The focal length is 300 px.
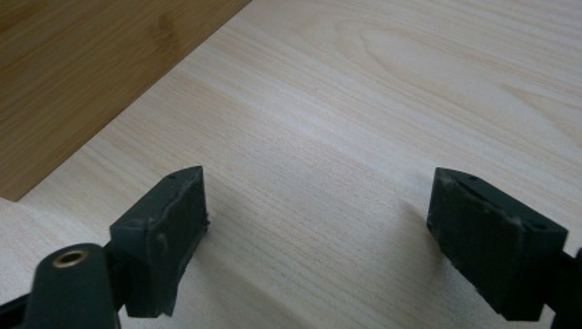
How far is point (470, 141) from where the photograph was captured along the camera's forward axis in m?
0.119

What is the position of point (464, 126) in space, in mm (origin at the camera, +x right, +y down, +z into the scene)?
(72, -15, 122)

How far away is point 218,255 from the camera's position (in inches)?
3.88

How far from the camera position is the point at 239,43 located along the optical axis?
0.147m

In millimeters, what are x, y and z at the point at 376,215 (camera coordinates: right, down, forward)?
(30, 18, 105)

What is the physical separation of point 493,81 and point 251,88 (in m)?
0.109

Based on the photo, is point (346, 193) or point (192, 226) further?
point (346, 193)

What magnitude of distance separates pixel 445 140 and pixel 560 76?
0.070 metres

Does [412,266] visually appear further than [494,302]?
Yes

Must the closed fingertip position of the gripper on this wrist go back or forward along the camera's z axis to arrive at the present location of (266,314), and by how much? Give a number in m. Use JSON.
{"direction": "back", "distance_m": 0.022}

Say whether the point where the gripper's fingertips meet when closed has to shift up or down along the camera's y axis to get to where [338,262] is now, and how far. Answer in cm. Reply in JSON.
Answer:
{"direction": "down", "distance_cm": 2.6}

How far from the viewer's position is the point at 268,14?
0.515 feet

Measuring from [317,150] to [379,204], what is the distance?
31 millimetres

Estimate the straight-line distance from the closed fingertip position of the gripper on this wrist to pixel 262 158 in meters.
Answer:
0.022

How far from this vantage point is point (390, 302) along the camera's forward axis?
9.2 centimetres

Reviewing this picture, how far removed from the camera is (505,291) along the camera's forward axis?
6.2cm

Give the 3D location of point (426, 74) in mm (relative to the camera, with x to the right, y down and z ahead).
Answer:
(62, -41, 136)

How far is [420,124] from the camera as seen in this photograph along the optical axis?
12.3cm

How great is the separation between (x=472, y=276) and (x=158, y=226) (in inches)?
2.90

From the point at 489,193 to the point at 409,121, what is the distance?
0.192ft

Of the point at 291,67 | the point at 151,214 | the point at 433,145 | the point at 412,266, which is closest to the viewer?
the point at 151,214

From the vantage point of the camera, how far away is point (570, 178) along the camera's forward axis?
0.364 feet

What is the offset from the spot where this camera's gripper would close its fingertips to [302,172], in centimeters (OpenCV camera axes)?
(-0.4, -0.4, 0.1)

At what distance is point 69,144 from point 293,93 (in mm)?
91

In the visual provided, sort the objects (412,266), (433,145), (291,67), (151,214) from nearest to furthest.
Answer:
1. (151,214)
2. (412,266)
3. (433,145)
4. (291,67)

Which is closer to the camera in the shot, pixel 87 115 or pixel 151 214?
pixel 151 214

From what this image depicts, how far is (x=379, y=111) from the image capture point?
126 millimetres
